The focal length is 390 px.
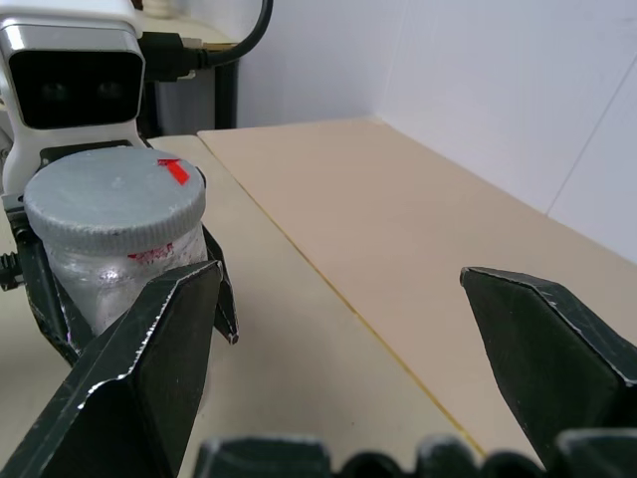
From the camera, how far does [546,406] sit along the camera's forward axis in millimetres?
70

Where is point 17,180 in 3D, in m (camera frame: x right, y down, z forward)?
(-0.113, -0.022, 0.148)

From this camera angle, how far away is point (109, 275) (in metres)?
0.106

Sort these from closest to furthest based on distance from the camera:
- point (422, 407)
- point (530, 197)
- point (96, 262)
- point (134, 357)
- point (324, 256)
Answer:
point (134, 357) < point (96, 262) < point (422, 407) < point (324, 256) < point (530, 197)

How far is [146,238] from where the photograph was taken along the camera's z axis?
103 millimetres

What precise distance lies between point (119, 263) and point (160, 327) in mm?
49

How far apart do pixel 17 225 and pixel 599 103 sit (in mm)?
652

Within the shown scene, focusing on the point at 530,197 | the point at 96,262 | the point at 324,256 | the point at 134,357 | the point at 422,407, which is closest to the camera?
the point at 134,357

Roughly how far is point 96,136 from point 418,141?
0.729 meters

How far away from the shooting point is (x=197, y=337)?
0.081 meters

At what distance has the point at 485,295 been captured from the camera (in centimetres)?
9.0

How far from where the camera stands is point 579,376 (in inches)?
2.46

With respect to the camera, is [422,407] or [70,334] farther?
[422,407]

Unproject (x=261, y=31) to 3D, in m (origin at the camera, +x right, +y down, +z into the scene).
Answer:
(-0.023, -0.093, 0.176)

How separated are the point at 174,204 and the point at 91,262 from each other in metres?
0.026

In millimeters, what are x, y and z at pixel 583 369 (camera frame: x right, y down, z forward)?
(43, 21, 61)

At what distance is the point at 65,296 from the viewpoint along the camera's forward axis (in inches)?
4.49

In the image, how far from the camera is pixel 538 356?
0.071 meters

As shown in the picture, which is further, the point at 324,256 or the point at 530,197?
the point at 530,197

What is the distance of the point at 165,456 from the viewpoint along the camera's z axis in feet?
0.210

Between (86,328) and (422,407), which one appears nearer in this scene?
(86,328)

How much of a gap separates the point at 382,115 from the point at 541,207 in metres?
0.382

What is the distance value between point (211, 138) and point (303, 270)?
0.366m
